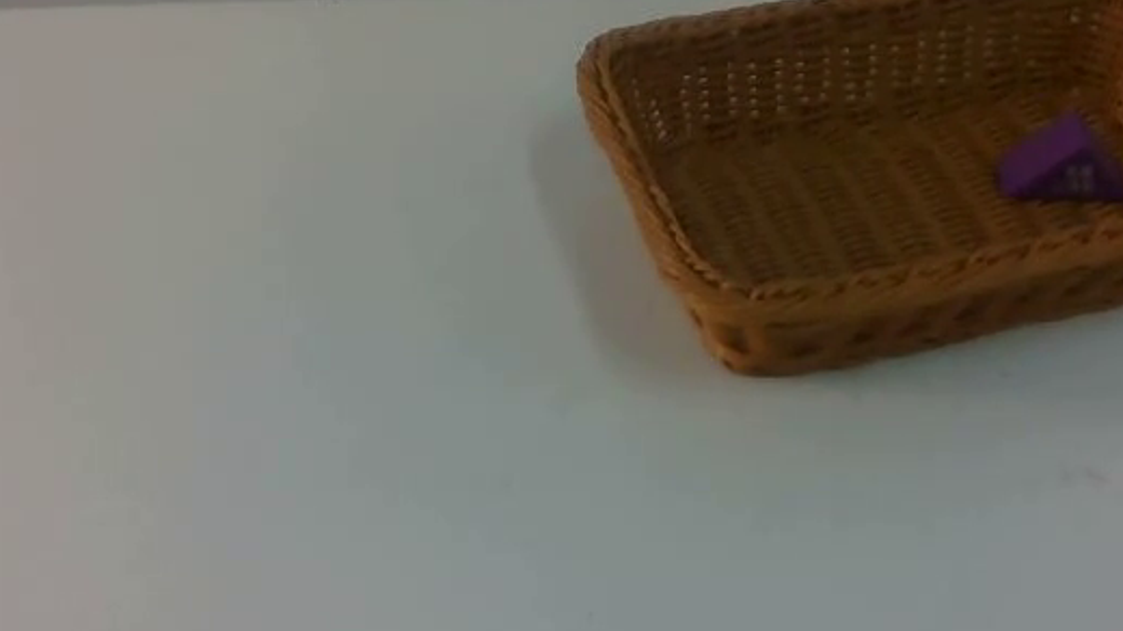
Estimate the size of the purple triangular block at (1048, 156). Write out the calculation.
Physical size ≈ 4.9 cm
Edges: (1005, 155), (1115, 158)
Size in pixels = √((1115 − 1005)² + (158 − 155)²) = 110 px
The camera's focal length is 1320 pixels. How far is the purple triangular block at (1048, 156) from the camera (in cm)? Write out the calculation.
Distance from the camera = focal length × physical size / size in pixels = 1320 × 4.9 / 110 = 58.8 cm
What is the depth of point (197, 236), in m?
0.621
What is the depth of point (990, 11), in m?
0.657
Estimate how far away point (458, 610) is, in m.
0.482
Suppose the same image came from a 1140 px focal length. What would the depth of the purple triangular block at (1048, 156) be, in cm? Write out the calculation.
Distance from the camera = focal length × physical size / size in pixels = 1140 × 4.9 / 110 = 50.8 cm
